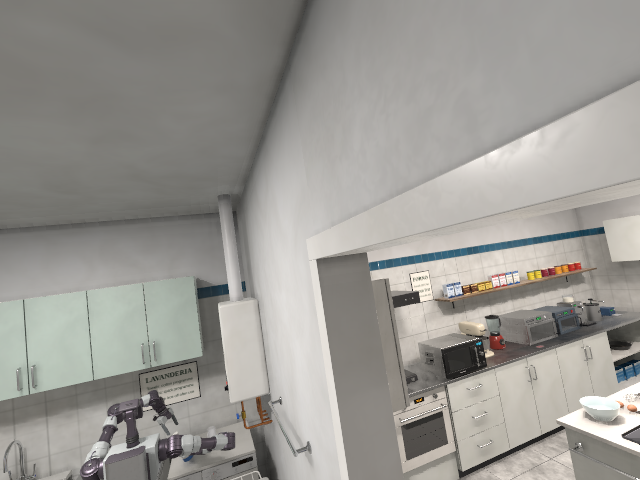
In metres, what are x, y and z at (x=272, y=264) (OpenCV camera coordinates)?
(-0.251, 0.129, 1.653)

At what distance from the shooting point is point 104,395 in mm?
2570

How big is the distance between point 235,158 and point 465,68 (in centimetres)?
157.4

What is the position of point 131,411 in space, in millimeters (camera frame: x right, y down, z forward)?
(-1092, 994, 1815)

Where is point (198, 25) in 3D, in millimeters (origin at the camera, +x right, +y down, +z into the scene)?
(-325, -575, 839)

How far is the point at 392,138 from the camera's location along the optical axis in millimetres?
532

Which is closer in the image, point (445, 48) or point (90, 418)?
point (445, 48)

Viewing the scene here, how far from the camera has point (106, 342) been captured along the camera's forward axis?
2.341 meters

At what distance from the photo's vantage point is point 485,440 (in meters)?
2.982

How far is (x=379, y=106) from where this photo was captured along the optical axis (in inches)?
21.98

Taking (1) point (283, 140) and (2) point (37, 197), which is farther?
(2) point (37, 197)

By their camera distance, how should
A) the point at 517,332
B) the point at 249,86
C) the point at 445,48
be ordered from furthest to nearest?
1. the point at 517,332
2. the point at 249,86
3. the point at 445,48

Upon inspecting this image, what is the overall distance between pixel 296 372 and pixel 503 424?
2.812 meters

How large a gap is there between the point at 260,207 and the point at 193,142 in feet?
1.599

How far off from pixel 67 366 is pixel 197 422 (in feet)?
3.731

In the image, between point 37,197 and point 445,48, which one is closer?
point 445,48

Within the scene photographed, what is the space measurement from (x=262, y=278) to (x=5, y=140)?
1.339 m

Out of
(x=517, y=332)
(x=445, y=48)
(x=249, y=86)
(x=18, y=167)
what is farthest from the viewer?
(x=517, y=332)

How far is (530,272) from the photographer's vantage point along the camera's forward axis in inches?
161.53

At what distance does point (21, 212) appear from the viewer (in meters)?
2.169

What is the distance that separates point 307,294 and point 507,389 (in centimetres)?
309.8

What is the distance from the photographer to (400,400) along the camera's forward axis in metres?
1.102

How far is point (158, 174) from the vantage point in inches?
72.87
